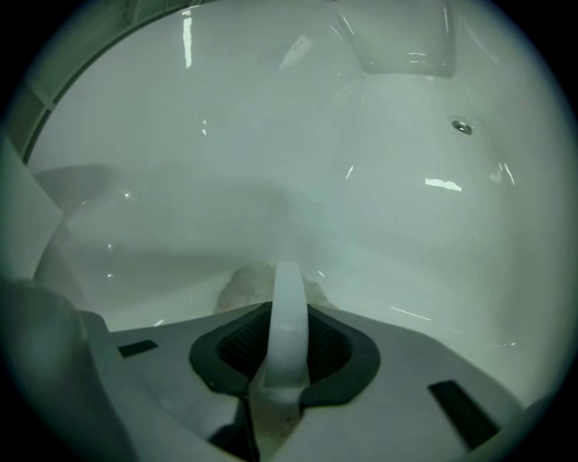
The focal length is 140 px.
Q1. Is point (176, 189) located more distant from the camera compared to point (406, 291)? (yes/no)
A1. yes

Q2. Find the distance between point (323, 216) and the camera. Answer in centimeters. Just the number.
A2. 28.3

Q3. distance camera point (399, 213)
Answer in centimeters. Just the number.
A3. 21.8

